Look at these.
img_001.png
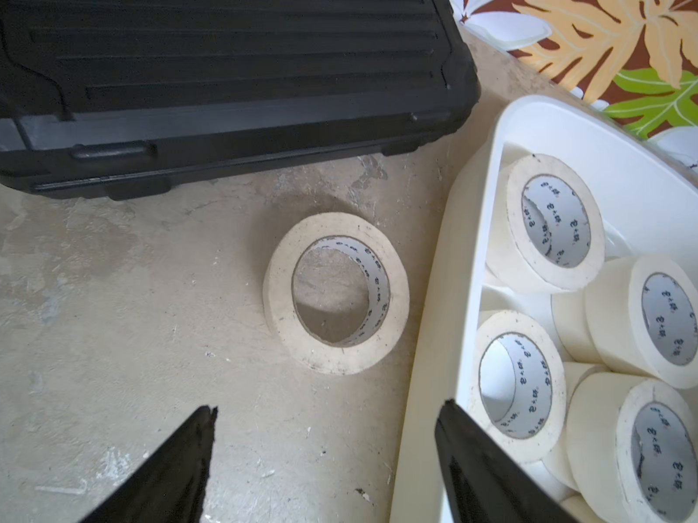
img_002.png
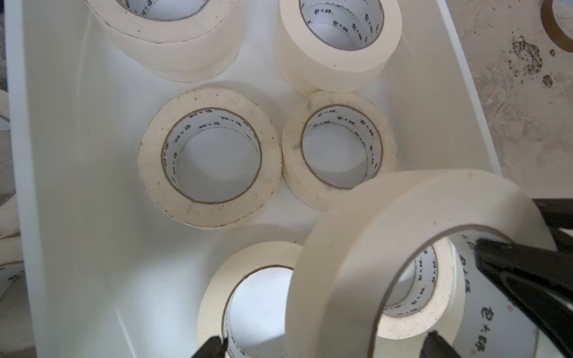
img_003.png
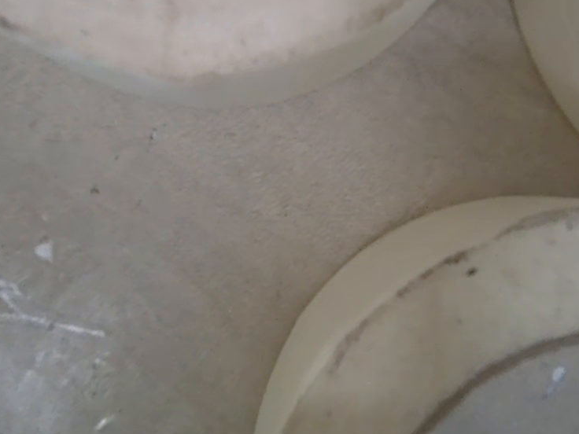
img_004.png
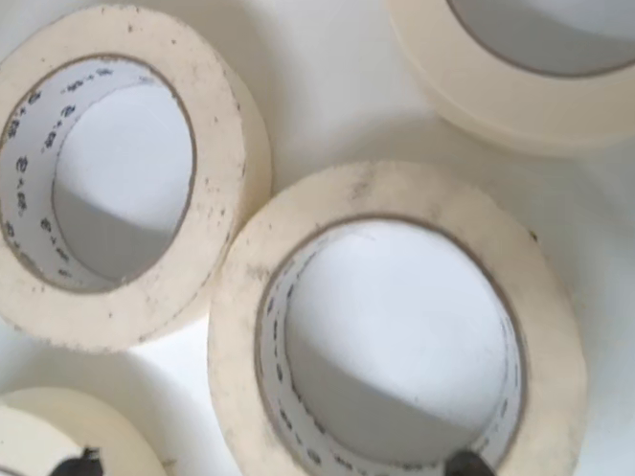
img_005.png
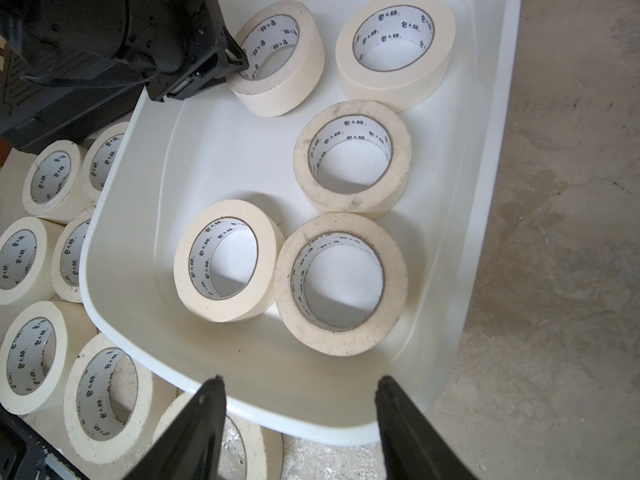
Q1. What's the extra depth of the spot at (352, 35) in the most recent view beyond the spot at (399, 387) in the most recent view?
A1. About 21 cm.

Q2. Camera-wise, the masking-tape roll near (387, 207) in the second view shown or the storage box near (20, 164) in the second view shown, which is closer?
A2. The masking-tape roll.

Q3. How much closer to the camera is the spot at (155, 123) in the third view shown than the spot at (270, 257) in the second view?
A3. 13 cm.

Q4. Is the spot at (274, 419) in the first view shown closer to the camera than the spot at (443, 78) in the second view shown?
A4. Yes.

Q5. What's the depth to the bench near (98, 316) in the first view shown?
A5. About 19 cm.

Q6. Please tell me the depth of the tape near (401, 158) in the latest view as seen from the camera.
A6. About 25 cm.

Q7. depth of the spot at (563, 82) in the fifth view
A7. About 28 cm.

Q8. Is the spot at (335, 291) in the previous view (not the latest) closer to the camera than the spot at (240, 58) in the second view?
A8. Yes.

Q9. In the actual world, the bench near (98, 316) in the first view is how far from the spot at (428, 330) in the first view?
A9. About 25 cm.

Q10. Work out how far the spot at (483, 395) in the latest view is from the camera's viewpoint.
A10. About 23 cm.

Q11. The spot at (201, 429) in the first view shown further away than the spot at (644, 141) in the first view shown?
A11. No.

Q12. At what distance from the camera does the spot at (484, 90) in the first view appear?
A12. About 38 cm.

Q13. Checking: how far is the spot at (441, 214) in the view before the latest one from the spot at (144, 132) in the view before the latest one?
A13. About 13 cm.

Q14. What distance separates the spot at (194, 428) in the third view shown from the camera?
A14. About 11 cm.

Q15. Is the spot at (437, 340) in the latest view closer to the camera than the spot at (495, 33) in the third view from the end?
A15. No.

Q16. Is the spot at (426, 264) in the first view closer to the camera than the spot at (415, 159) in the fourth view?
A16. No.

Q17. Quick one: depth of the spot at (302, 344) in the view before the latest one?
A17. About 24 cm.

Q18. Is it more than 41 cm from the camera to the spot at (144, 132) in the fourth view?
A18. No.

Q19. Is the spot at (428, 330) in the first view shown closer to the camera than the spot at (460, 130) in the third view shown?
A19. No.

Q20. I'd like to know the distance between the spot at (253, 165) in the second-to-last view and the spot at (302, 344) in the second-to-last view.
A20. About 7 cm.

